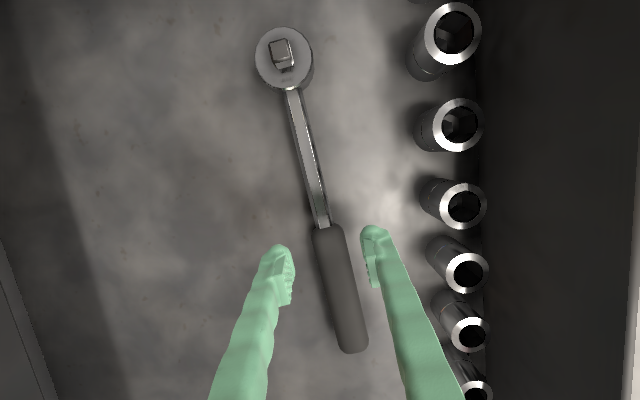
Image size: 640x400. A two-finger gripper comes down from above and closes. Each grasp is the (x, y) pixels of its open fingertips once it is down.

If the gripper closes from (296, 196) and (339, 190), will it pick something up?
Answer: Yes

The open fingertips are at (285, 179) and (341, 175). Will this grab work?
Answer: Yes

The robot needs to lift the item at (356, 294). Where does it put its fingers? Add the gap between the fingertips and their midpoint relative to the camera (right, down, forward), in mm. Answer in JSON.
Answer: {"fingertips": [[297, 207], [343, 198]], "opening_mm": 37, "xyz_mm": [0, 3, 203]}

